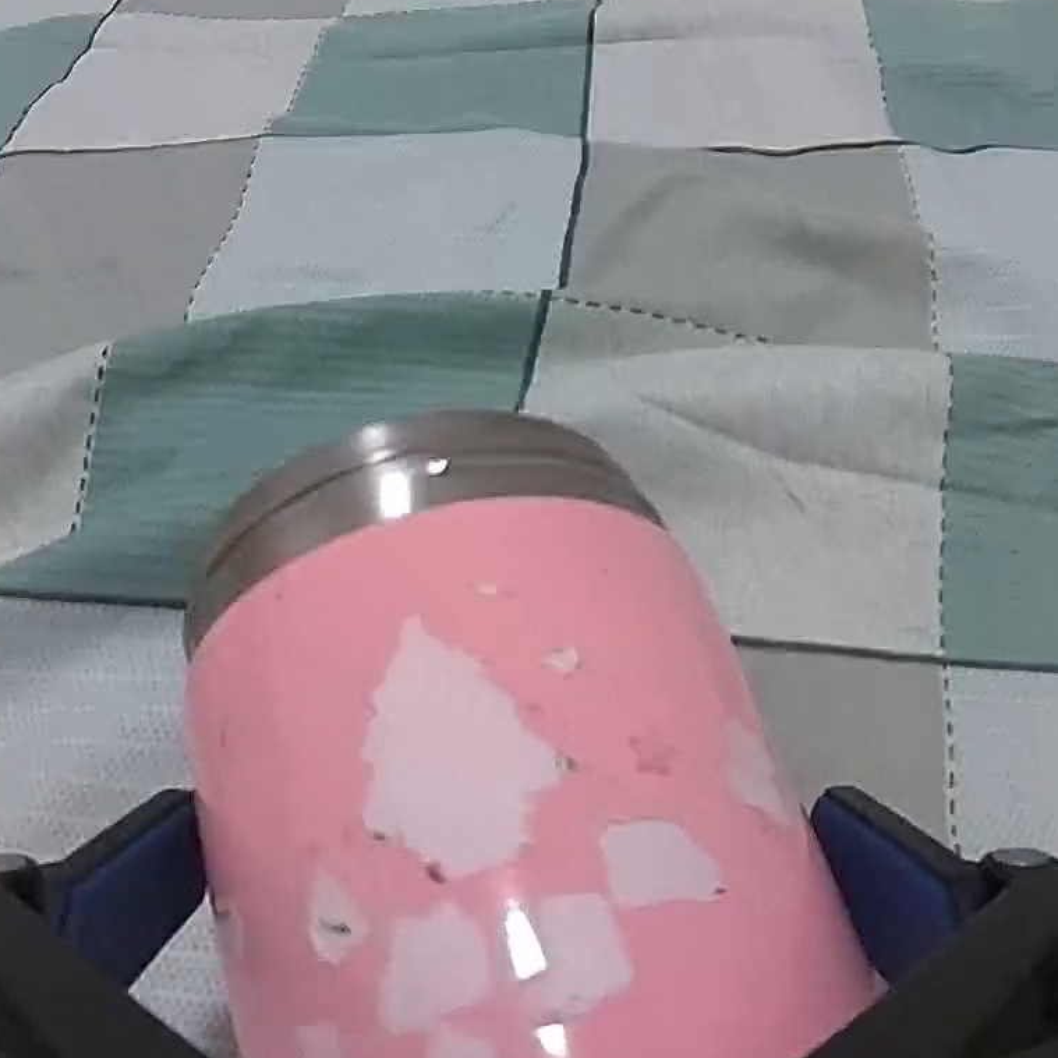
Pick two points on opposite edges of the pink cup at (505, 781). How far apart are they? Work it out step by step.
Actual span ≈ 6.9 cm
Edge pixels: (203, 836), (761, 736)
Span in pixels = √((761 - 203)² + (836 - 736)²) = 567 px
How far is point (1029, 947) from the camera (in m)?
0.080
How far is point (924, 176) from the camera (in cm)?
27.2
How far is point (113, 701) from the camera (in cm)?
19.4
